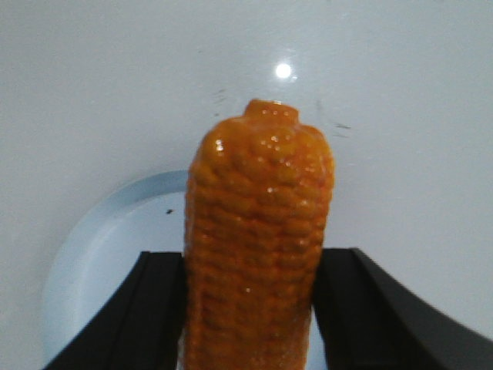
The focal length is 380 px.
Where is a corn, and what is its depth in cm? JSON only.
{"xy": [260, 184], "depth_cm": 9.2}
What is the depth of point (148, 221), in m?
0.256
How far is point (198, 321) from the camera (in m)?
0.104
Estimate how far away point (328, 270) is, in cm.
10.2
